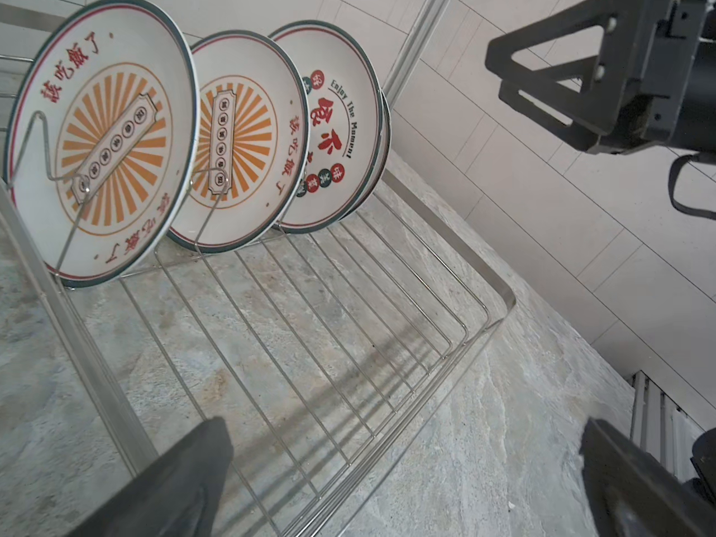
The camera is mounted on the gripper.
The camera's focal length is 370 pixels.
Direction check: does moving the plate at (x=108, y=84) to the dish rack at (x=316, y=337) mean going left or right in the image?
right
To get to the dish rack at (x=316, y=337), what vertical direction in the photo does the plate at (x=108, y=84) need to move in?
down
